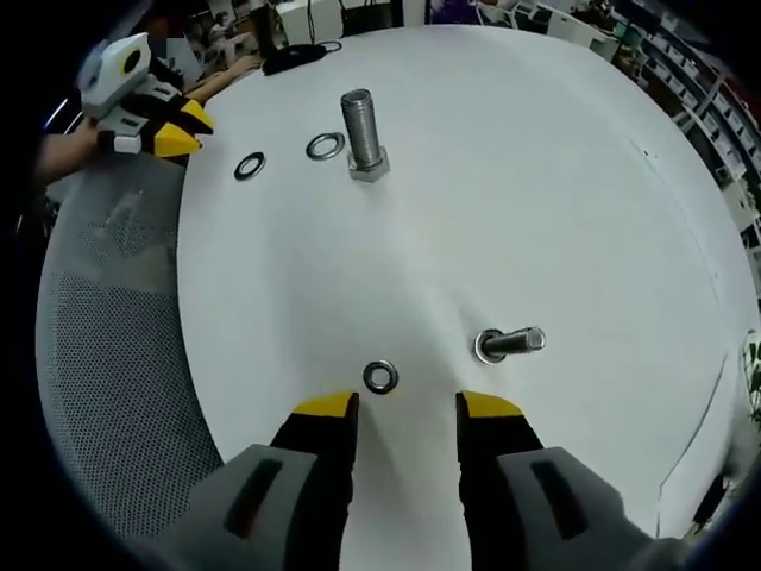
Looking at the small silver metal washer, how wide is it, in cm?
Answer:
1.9 cm
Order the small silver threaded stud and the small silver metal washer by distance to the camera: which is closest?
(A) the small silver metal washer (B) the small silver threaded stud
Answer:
(B) the small silver threaded stud
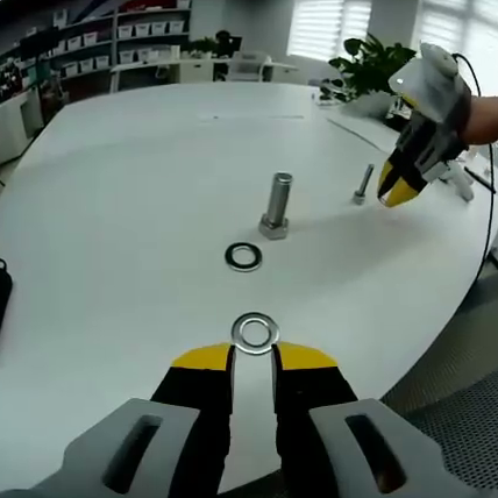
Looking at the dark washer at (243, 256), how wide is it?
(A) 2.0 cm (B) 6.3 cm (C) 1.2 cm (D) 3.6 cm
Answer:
(D) 3.6 cm
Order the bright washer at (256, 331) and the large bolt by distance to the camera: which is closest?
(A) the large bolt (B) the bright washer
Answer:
(B) the bright washer
